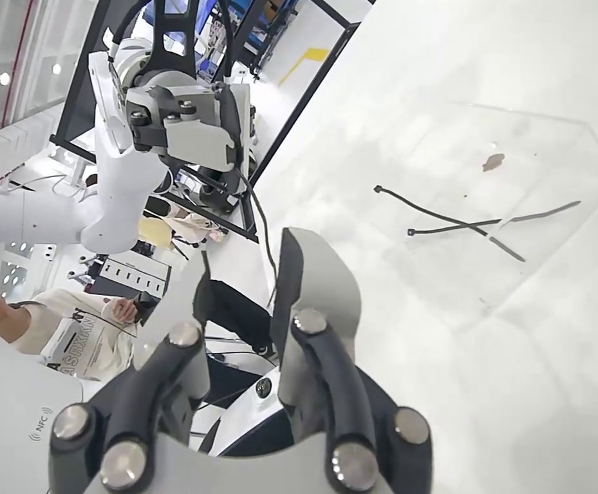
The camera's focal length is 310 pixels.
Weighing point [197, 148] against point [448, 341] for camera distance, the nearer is point [197, 148].
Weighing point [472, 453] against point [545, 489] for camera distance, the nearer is point [545, 489].
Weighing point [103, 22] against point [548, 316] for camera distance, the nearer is point [548, 316].
